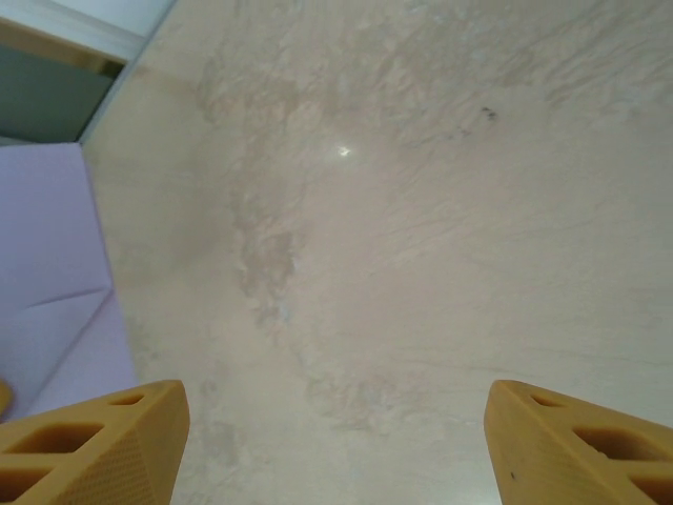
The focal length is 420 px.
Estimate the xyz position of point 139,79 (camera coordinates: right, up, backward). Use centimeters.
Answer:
(-27.3, 23.9, -57.6)

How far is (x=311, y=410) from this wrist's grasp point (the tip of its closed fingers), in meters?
0.246

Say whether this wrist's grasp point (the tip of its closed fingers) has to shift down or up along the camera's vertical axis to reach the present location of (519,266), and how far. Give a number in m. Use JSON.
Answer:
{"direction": "up", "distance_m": 0.025}

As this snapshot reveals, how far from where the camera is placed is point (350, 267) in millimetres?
298

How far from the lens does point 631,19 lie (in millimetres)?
186

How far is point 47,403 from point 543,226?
0.303 m

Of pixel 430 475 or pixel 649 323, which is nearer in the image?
pixel 649 323

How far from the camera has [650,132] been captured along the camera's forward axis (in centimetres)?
18.0

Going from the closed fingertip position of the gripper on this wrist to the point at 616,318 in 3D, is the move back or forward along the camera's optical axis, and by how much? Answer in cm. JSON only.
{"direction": "forward", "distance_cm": 9.3}

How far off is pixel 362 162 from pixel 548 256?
0.138 meters

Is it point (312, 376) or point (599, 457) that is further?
point (312, 376)

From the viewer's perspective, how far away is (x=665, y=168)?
176 millimetres

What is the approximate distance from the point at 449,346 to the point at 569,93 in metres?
0.148

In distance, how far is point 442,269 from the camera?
0.248 metres

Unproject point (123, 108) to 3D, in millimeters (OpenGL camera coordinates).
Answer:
(-315, 211, -615)

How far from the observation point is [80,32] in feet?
1.980

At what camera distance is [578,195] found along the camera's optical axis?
0.650ft

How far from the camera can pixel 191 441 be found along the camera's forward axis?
0.449m

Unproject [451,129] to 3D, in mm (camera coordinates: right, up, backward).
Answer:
(70, 71, -246)

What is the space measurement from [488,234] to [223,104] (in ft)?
1.011

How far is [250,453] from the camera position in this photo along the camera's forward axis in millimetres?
374

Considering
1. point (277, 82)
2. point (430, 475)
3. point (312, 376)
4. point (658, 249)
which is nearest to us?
point (658, 249)

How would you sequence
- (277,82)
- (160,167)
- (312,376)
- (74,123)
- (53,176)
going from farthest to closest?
1. (74,123)
2. (160,167)
3. (277,82)
4. (312,376)
5. (53,176)

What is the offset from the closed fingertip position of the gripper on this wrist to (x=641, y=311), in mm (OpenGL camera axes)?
(134, 7, -86)

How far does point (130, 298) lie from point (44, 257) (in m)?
0.337

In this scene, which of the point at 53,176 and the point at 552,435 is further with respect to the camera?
the point at 53,176

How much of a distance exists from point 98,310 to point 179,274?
0.206 metres
